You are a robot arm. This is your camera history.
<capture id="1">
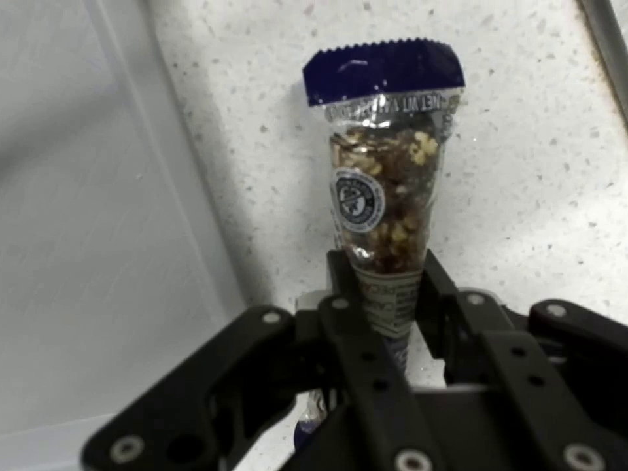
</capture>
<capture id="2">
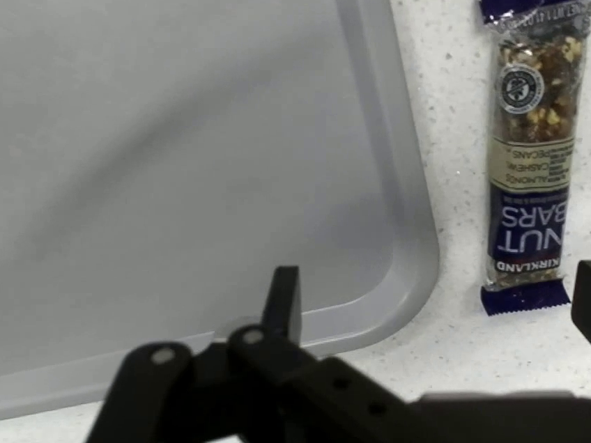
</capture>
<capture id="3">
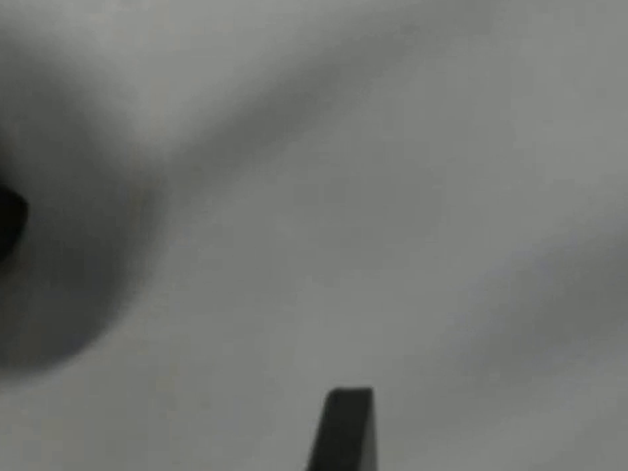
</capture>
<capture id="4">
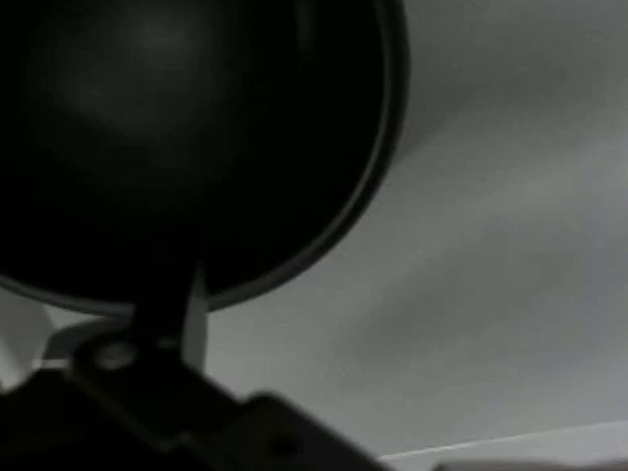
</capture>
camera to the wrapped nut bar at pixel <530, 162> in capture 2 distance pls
It's roughly 21.2cm from the lens.
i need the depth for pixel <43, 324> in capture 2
I'd estimate 29.5cm.
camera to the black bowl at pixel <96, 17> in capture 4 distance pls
Its depth is about 22.7cm.
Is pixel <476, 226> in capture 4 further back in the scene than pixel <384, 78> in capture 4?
Yes.
